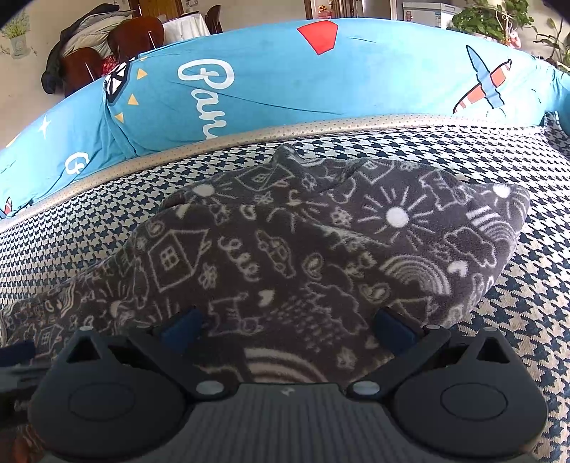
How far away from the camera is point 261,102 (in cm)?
33.8

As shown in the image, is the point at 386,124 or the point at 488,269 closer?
the point at 488,269

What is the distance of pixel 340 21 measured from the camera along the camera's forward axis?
28.3cm

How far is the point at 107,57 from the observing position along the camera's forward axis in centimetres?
101.0

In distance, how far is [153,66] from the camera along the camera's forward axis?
0.296 metres

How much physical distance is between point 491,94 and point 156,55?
1.866 ft

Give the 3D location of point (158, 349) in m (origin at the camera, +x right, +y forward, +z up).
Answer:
(-0.039, 0.070, -0.031)

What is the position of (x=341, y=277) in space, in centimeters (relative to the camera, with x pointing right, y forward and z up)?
(3.2, 15.2, -1.7)

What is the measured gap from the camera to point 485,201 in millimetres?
161

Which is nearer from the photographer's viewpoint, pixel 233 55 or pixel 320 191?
pixel 320 191

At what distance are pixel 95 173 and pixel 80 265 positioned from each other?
0.210 m

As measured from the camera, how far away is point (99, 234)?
0.273m

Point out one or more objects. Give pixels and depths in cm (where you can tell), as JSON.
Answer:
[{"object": "jacket", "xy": [89, 39]}, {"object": "bright blue cover", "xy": [320, 82], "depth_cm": 32.5}]

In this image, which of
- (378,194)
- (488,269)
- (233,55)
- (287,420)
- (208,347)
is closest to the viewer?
(287,420)

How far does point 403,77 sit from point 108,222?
18.32 inches

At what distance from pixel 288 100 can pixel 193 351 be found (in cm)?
34.4

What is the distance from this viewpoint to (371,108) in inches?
13.58

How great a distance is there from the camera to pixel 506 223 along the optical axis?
0.489 ft
